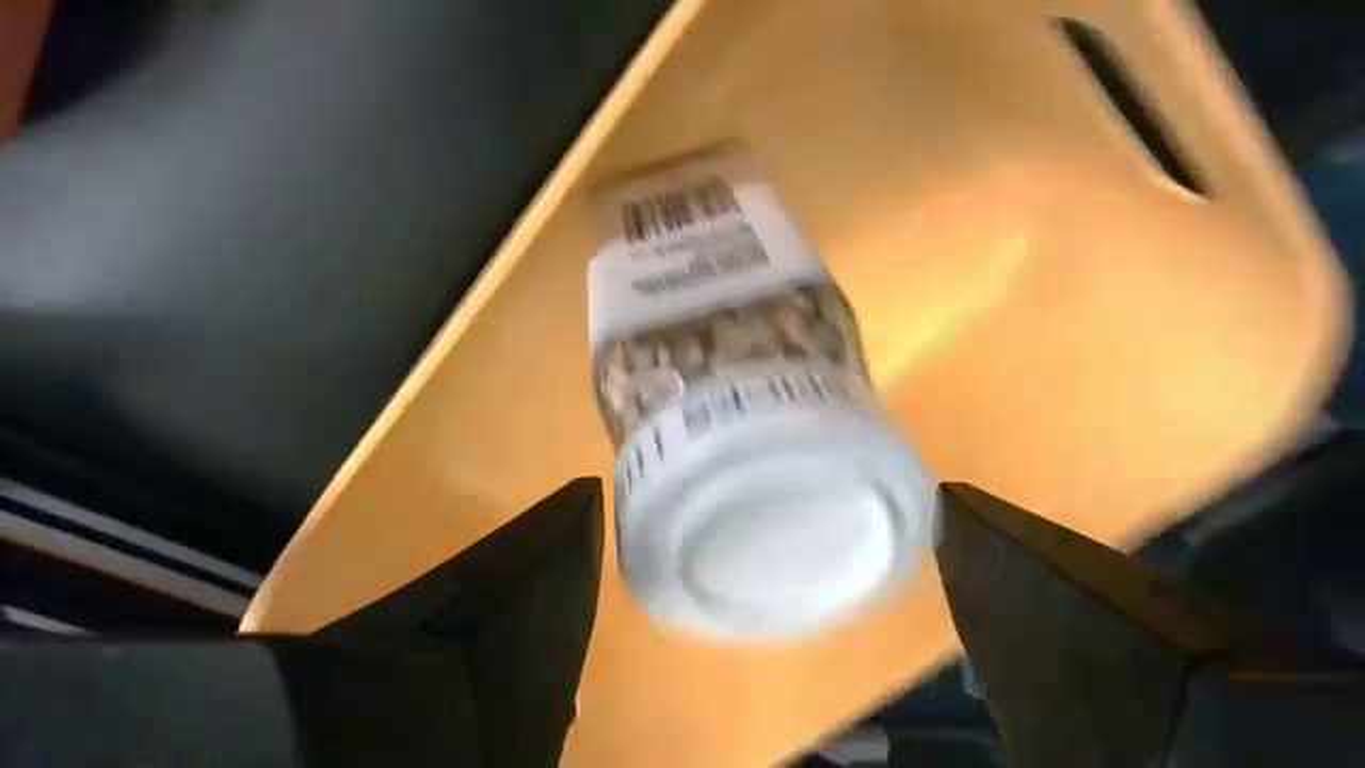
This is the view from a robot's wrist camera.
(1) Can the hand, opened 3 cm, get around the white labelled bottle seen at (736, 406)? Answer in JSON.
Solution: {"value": false}
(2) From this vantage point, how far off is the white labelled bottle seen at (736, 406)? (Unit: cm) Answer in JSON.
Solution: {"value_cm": 9}
